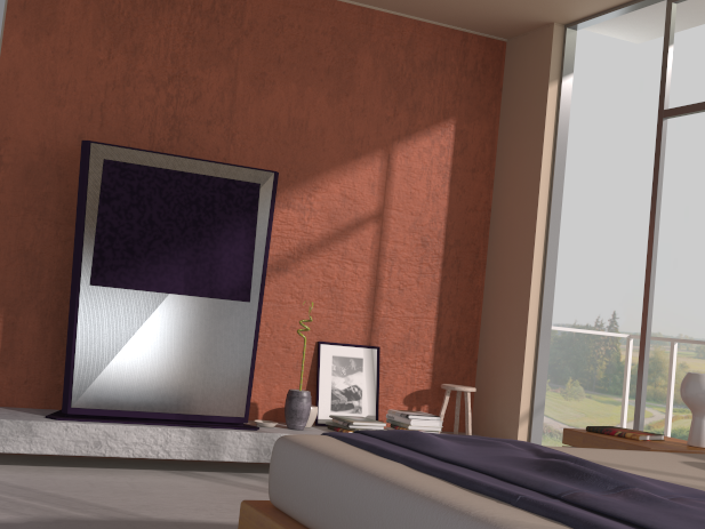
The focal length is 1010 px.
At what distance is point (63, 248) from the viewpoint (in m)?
6.10

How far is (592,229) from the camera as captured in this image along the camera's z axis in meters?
23.3

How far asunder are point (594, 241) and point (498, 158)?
16.6 m

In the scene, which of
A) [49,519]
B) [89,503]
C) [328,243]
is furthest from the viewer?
[328,243]

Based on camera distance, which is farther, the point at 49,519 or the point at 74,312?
the point at 74,312

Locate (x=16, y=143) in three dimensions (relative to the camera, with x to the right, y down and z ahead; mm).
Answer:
(-1996, -720, 5983)

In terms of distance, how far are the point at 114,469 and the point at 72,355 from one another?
0.71 m

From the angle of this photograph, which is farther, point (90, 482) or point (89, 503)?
point (90, 482)

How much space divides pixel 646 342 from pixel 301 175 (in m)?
2.45

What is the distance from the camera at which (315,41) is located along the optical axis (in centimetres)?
681

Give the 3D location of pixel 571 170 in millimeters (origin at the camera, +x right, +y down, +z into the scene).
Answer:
(5102, -2182, 23558)

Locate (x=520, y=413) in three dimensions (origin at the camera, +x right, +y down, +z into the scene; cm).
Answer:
(112, 99, 679)

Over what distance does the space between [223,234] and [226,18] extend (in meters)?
1.49

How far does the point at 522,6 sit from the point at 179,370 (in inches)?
128

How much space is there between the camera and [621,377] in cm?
2294

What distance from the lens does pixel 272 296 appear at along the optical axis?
6667 millimetres

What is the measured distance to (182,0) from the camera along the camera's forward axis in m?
6.41

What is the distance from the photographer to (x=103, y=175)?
228 inches

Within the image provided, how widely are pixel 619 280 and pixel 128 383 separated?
18.8 m

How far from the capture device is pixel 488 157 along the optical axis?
24.2ft

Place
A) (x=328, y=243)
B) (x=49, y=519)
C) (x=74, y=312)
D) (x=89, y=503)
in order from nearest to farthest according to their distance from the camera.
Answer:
1. (x=49, y=519)
2. (x=89, y=503)
3. (x=74, y=312)
4. (x=328, y=243)

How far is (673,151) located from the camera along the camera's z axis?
23.0 meters

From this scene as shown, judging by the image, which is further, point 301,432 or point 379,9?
point 379,9
